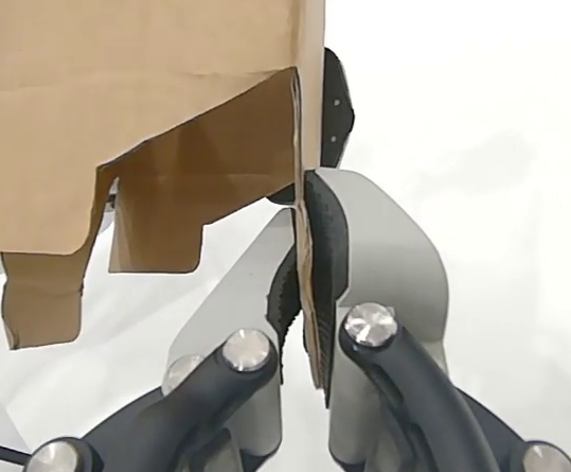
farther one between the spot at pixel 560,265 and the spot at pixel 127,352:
The spot at pixel 127,352
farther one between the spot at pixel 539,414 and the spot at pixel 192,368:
The spot at pixel 539,414
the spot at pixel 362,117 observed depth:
43cm
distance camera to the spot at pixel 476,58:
39cm
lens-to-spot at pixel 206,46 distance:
10cm
